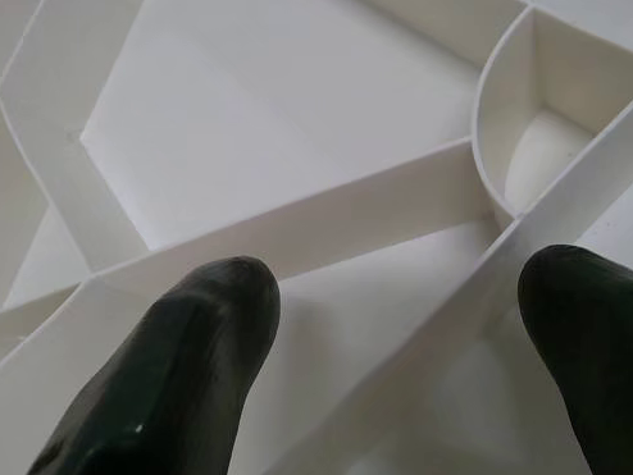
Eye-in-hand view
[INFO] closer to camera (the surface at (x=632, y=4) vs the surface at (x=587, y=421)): The surface at (x=587, y=421)
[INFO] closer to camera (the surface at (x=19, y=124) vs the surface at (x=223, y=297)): The surface at (x=223, y=297)
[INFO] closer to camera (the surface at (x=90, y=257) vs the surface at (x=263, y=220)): The surface at (x=263, y=220)
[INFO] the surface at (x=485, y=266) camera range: 10 cm
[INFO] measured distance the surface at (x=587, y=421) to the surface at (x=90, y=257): 13 cm
